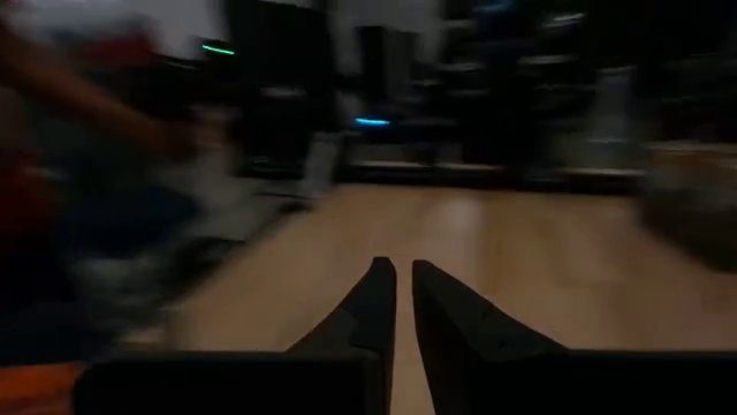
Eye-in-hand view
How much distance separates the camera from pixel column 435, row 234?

0.545 m

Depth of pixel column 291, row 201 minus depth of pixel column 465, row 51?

0.182 m

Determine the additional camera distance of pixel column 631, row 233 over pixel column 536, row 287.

0.109 m

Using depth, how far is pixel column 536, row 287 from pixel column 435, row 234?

0.171 m

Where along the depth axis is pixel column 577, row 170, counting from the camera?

0.704 m

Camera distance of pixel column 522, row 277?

0.426 m

